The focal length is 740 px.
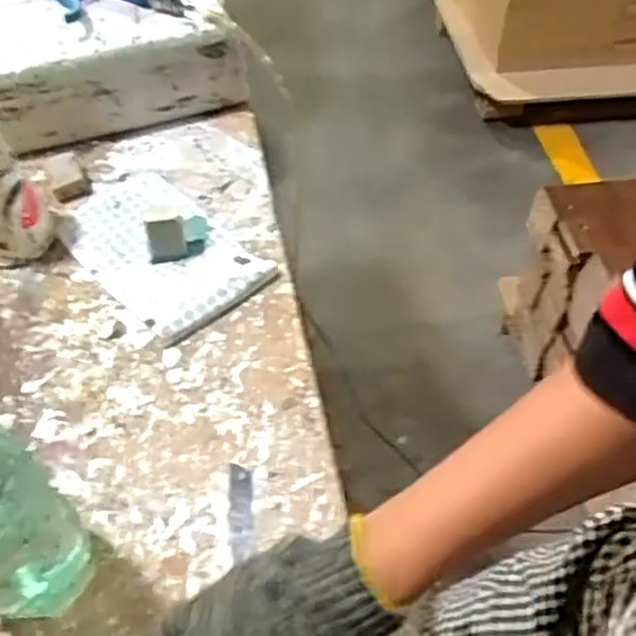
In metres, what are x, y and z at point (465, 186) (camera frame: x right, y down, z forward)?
(0.429, -0.383, 2.163)

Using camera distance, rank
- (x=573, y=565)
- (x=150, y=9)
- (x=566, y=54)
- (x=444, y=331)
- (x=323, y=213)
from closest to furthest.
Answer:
(x=573, y=565)
(x=150, y=9)
(x=444, y=331)
(x=323, y=213)
(x=566, y=54)

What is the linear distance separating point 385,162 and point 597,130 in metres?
0.661

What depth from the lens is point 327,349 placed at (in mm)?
1638

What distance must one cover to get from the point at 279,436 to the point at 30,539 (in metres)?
0.208

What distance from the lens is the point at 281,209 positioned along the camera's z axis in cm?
199.8

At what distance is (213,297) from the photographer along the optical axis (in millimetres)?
659

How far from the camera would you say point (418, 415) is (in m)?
1.566

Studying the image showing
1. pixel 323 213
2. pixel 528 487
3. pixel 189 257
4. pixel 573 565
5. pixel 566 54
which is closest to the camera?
pixel 528 487

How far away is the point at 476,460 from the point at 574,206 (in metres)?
0.984

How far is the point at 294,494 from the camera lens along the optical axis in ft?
1.788

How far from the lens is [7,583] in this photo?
1.477 ft

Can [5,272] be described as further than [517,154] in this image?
No

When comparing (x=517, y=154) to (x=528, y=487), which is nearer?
(x=528, y=487)

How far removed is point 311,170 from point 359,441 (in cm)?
88.4

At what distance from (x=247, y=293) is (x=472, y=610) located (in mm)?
328

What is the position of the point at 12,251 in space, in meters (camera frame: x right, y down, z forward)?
(-0.299, -0.065, 0.731)

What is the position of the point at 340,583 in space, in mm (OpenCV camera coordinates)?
(12, 138, 381)

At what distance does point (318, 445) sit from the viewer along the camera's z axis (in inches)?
22.43

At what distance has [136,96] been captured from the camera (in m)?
0.842

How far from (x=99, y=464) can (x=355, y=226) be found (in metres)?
1.503

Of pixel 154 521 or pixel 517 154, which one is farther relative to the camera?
pixel 517 154

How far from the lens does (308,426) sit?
582 mm
